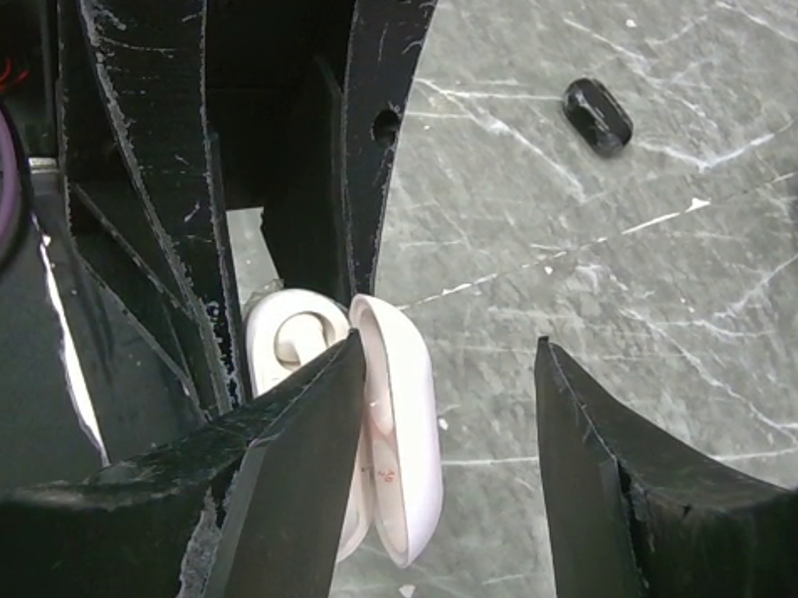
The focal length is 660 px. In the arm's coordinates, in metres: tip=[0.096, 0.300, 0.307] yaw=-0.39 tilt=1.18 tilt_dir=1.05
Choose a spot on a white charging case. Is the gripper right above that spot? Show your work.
White charging case: at (397, 484)
Where the gripper would land: (442, 358)
Offset right in the picture: about -0.007 m
Offset up in the picture: about -0.028 m
Picture right, in the arm's axes = (cos(yaw), sin(yaw)) = (cos(-0.39), sin(-0.39)) = (0.925, -0.380)
Picture up, in the arm's axes = (-sin(yaw), cos(yaw)) = (0.380, 0.925)
Move = offset right * picture right + offset up * picture up = -0.007 * (0.925, -0.380) + (-0.028) * (0.380, 0.925) = (-0.017, -0.023) m
Target = tip + move = (0.096, 0.300) + (-0.017, -0.023) = (0.079, 0.277) m
Length of the move = sqrt((-0.017)^2 + (-0.023)^2) = 0.029 m
Lined up (within 0.02 m)? 0.029 >= 0.02, so no
